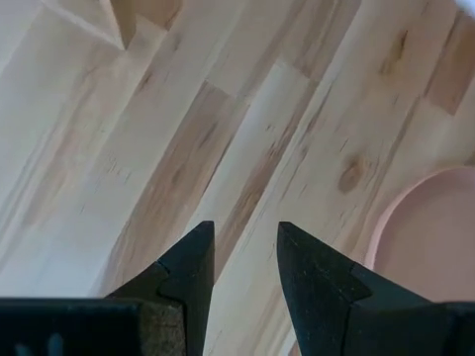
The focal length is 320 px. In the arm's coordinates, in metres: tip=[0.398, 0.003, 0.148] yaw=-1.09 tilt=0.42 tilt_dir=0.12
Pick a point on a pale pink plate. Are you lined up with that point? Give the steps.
Pale pink plate: at (452, 248)
Going straight down, the gripper lands at: (204, 211)
Gap right in the image: about 0.236 m
Gap up in the image: about -0.038 m
Image right, in the arm's axes = (cos(yaw), sin(yaw)) = (cos(-1.09), sin(-1.09)) = (0.462, -0.887)
Image up, in the arm's axes = (-sin(yaw), cos(yaw)) = (0.887, 0.462)
Move = gap right * image right + gap up * image up = 0.236 * (0.462, -0.887) + (-0.038) * (0.887, 0.462) = (0.075, -0.227) m
New position = tip + move = (0.398, 0.003) + (0.075, -0.227) = (0.473, -0.224) m
Length of the move = sqrt(0.075^2 + (-0.227)^2) = 0.239 m
Lined up (within 0.02 m)? 0.239 >= 0.02, so no
